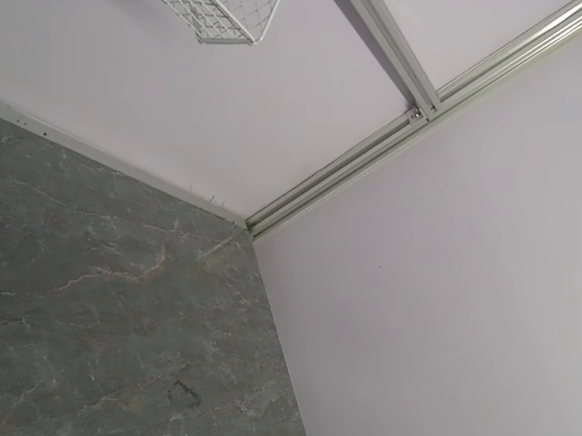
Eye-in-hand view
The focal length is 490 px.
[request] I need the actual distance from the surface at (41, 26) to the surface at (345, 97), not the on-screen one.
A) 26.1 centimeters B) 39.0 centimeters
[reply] B
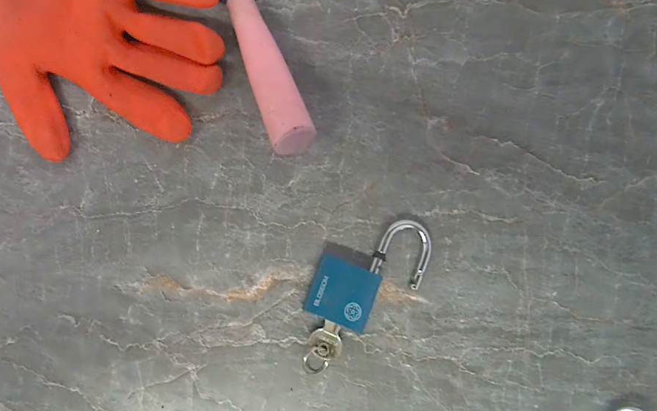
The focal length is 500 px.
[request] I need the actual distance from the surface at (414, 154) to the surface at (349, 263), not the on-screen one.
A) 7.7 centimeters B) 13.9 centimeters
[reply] A
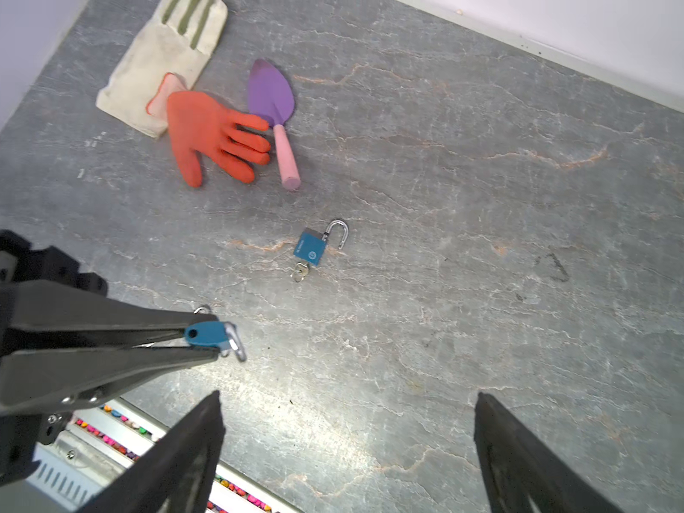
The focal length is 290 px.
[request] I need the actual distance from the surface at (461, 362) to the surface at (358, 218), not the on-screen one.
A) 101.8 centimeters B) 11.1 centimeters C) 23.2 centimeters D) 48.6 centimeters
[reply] C
